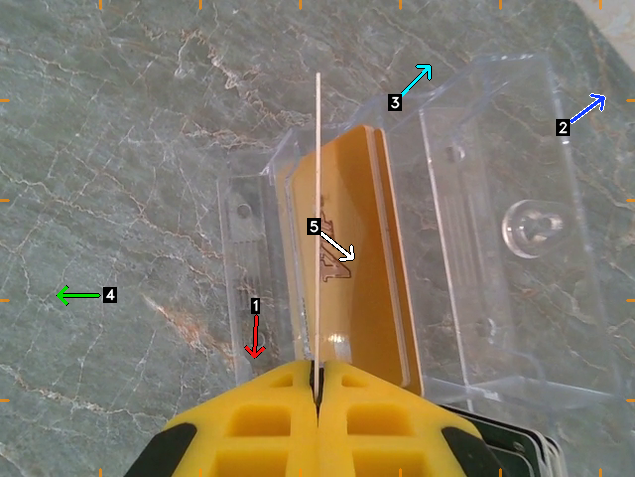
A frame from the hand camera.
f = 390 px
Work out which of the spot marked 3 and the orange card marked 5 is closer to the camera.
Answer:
orange card marked 5
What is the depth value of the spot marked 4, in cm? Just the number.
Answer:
16.9
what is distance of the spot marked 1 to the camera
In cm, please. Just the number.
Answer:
18.1
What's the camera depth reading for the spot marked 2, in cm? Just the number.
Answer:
24.4
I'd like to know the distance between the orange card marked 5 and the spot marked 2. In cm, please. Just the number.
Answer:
22.5
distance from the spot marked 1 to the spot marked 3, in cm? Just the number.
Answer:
18.5
